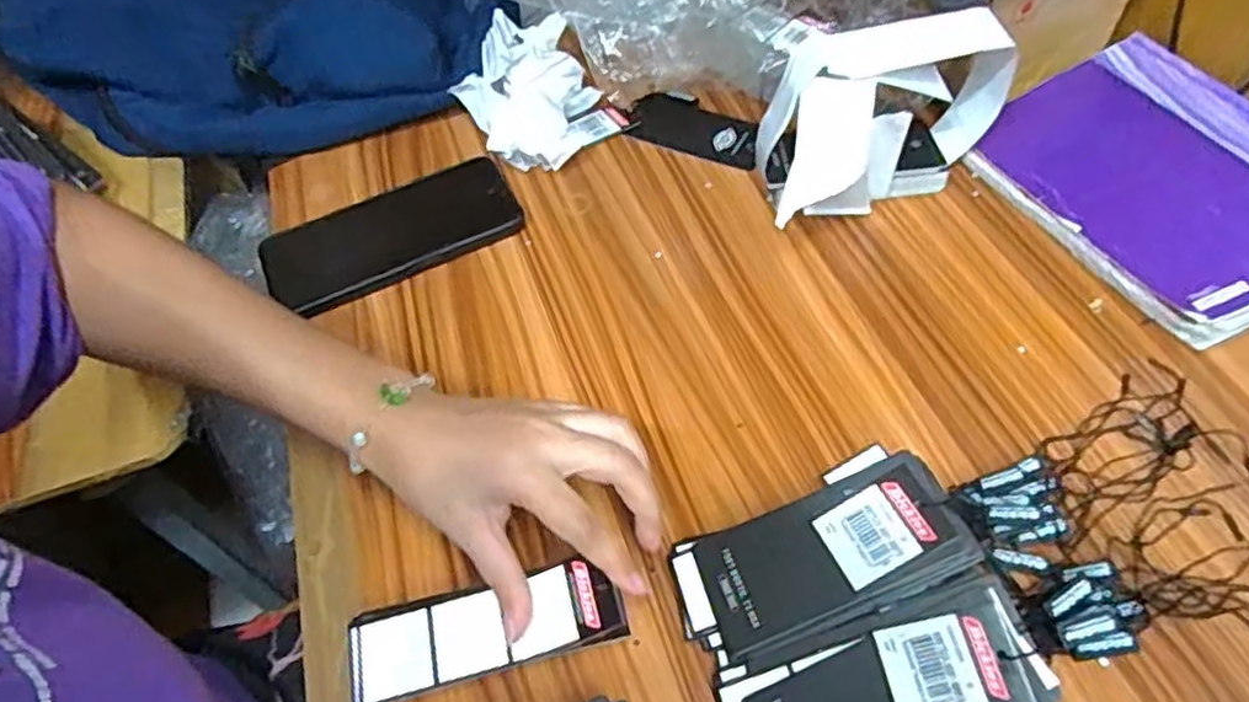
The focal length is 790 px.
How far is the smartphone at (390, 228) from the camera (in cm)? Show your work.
Edge pixels: (265, 287), (512, 192)
True size parallel to the image plane ≈ 17.9 cm
Size in the image = √((512 − 265)² + (287 − 192)²) = 265 px
Depth = focal length × true size / size in the image = 790 × 17.9 / 265 = 53.4 cm
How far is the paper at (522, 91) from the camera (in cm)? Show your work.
Edge pixels: (496, 11), (573, 157)
True size parallel to the image plane ≈ 12.3 cm
Size in the image = √((573 − 496)² + (157 − 11)²) = 165 px
Depth = focal length × true size / size in the image = 790 × 12.3 / 165 = 58.9 cm
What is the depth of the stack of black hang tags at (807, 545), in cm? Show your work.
Edge pixels: (683, 630), (956, 511)
True size parallel to the image plane ≈ 13.2 cm
Size in the image = √((956 − 683)² + (630 − 511)²) = 298 px
Depth = focal length × true size / size in the image = 790 × 13.2 / 298 = 35.0 cm
